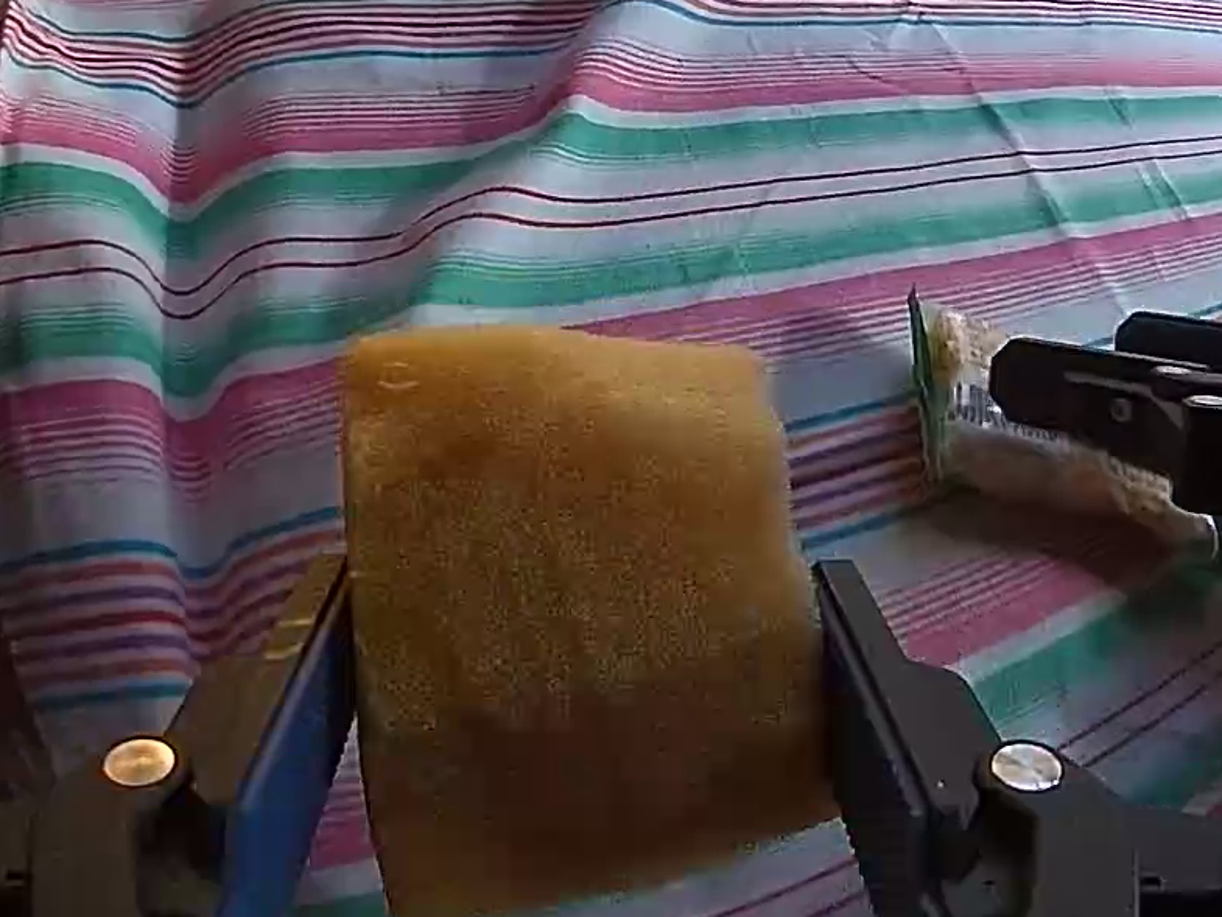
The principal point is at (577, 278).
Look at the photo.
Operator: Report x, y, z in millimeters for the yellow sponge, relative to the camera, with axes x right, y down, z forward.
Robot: (-1, 33, 103)
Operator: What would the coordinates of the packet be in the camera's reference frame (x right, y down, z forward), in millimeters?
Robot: (100, 27, 216)
